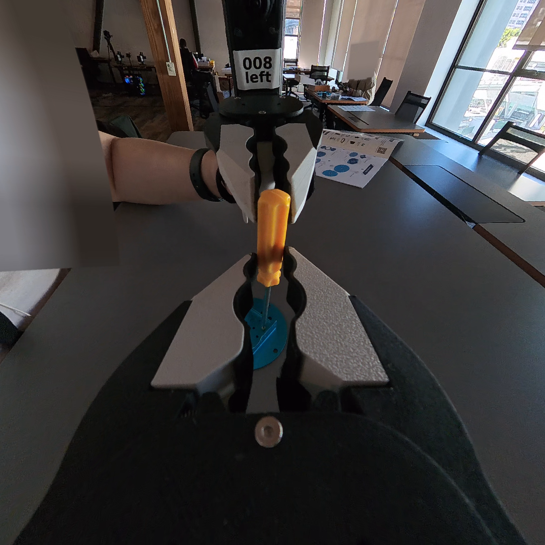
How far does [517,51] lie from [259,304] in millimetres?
5084

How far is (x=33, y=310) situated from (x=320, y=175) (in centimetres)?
51.0

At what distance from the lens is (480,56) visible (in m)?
3.41

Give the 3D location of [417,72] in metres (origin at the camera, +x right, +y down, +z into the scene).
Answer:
(2.599, -3.594, 4.110)

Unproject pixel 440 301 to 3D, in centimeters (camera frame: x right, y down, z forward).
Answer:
(19.5, 3.3, 26.6)

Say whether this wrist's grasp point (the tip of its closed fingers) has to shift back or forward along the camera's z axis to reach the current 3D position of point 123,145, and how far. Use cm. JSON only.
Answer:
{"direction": "forward", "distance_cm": 16.5}

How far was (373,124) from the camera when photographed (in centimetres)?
257.0

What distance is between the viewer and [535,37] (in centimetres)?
272.2

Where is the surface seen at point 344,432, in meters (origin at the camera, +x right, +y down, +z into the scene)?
(0.016, 0.035, 0.050)

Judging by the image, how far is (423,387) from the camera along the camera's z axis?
0.206 feet

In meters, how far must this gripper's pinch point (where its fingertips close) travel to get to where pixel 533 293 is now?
0.35

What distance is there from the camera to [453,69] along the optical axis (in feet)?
12.42

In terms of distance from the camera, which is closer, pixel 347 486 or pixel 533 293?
pixel 347 486

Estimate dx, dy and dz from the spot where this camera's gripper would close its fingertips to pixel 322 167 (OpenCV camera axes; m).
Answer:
(0.117, -0.231, 0.380)

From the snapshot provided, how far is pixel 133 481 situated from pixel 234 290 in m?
0.07

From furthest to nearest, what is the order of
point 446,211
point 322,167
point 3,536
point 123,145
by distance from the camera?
1. point 322,167
2. point 446,211
3. point 123,145
4. point 3,536

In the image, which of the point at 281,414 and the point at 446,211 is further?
the point at 446,211

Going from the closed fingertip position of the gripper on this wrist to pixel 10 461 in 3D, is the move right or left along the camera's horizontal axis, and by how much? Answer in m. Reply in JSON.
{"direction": "left", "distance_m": 0.172}

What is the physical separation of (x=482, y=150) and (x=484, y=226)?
93.58 inches

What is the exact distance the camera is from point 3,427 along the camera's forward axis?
0.537 ft

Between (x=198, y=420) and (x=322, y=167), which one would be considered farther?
(x=322, y=167)

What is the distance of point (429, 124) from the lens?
4.37m

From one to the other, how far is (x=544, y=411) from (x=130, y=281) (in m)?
0.41

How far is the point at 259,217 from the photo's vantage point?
0.402 feet

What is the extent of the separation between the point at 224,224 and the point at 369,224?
235 millimetres

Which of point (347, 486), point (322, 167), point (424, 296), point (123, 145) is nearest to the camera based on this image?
point (347, 486)

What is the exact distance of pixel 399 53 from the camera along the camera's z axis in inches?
187.02
